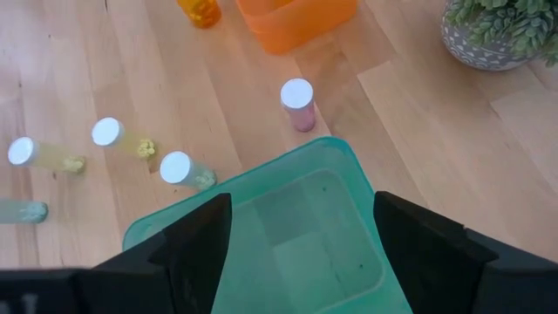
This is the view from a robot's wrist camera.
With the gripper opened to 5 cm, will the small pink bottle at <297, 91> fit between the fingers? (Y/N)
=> Y.
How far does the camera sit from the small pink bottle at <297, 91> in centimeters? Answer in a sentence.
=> From where the picture was taken, the small pink bottle at <297, 91> is about 22.5 cm away.
